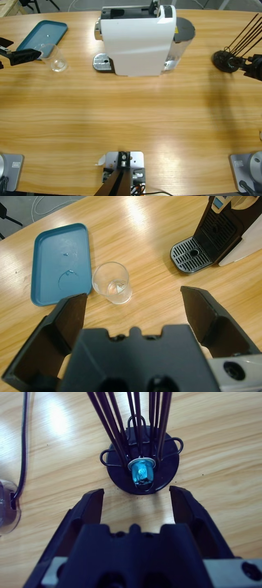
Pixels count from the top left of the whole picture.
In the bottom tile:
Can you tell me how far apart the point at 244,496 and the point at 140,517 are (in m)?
0.148

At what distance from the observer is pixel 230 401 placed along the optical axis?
7.57 inches

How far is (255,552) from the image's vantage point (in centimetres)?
15.4

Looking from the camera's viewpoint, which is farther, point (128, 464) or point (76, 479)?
point (76, 479)

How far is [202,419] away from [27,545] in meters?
0.346

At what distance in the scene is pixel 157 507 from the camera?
0.178m

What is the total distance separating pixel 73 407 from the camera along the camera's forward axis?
0.222 m

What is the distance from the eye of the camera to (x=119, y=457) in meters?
0.136

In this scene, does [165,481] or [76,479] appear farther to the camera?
[76,479]

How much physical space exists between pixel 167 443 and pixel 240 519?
0.147 meters

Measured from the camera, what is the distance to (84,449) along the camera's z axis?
206 millimetres

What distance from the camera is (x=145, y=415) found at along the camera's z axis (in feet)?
0.670

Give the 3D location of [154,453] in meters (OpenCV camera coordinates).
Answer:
(0.029, -0.062, 0.178)

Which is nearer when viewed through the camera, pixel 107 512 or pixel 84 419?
pixel 107 512

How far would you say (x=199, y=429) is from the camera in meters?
0.190

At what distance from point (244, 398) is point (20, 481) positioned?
40.3cm

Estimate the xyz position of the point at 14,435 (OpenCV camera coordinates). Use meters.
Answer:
(-0.234, -0.118, 0.227)
